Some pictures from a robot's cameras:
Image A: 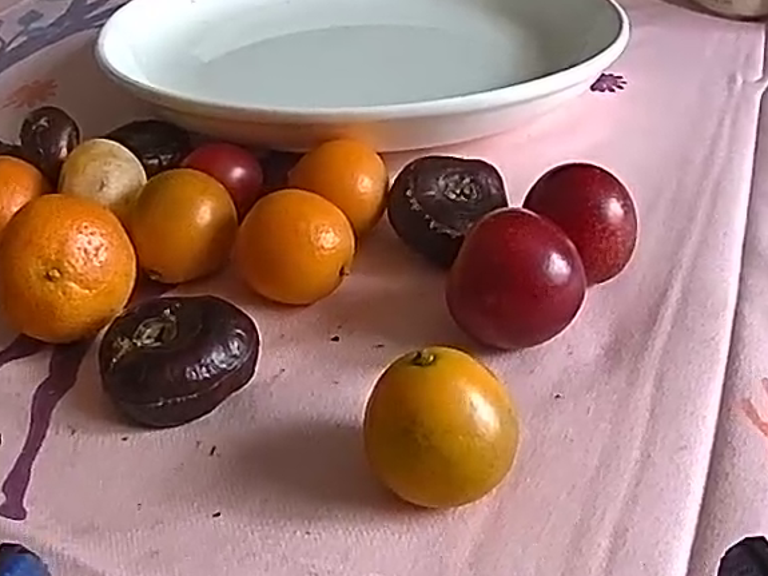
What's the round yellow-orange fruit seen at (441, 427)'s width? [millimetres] 37 millimetres.
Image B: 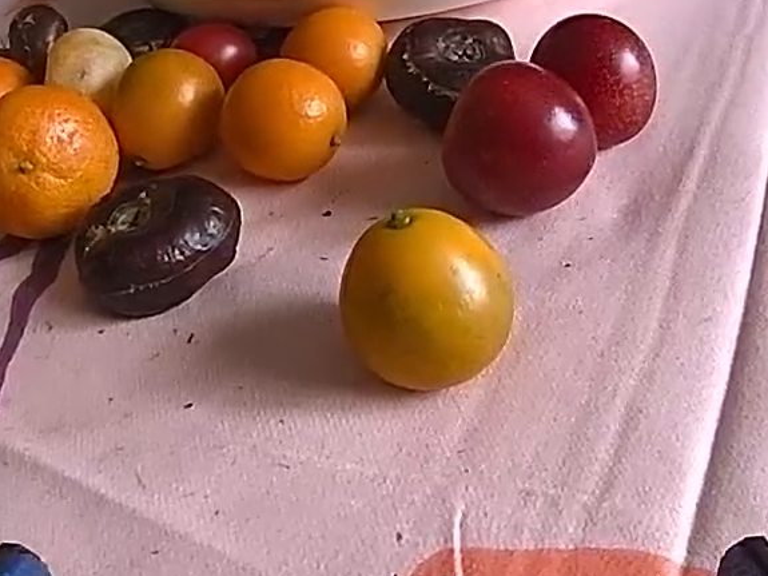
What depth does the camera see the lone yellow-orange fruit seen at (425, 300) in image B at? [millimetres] 163 millimetres.
